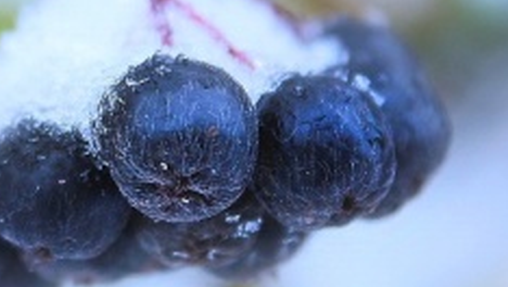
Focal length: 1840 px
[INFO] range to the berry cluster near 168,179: 101mm.
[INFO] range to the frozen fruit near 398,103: 116mm.
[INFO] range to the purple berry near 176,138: 101mm.
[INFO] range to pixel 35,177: 107mm.
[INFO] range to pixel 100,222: 107mm.
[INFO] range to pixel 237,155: 101mm.
